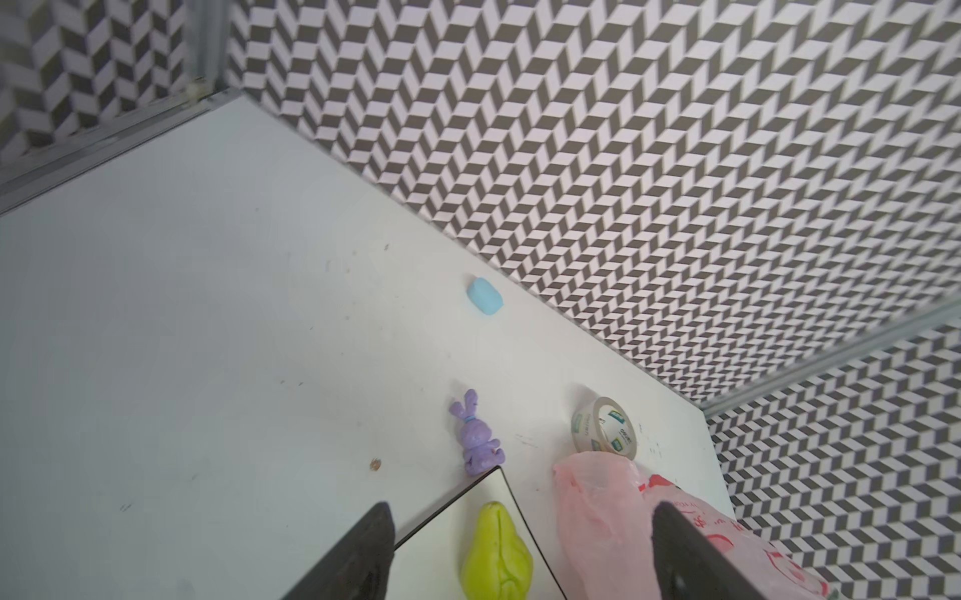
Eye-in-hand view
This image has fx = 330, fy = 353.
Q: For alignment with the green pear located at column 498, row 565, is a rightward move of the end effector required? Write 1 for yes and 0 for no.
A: 0
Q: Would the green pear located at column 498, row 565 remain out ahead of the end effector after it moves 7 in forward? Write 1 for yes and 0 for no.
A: 0
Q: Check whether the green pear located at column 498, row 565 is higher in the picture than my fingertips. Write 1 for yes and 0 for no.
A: 0
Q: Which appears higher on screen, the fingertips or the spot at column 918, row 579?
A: the fingertips
